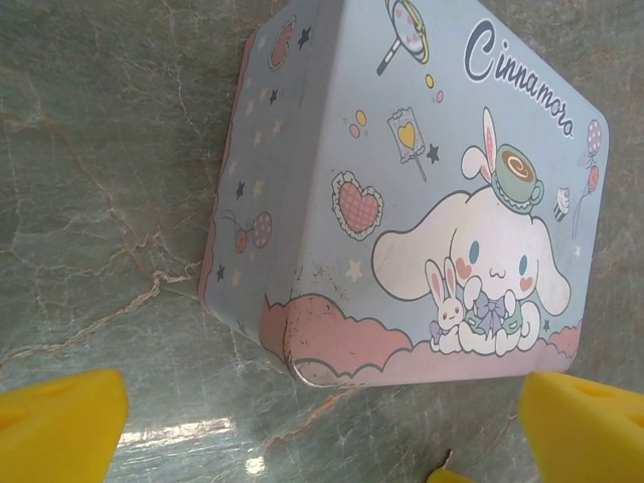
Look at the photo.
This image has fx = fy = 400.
So how far away from us is the spot at [618, 421] in this picture?
Answer: about 2.6 inches
Please identify which of the spot at [169, 336] and the spot at [392, 223] is nearest the camera.
Answer: the spot at [392, 223]
Say which is nearer to the lens: the spot at [214, 429] or the pale blue cartoon-printed tin at pixel [403, 201].
Answer: the pale blue cartoon-printed tin at pixel [403, 201]
Give me the range from the camera to the spot at [478, 391].
Answer: about 11.1 inches
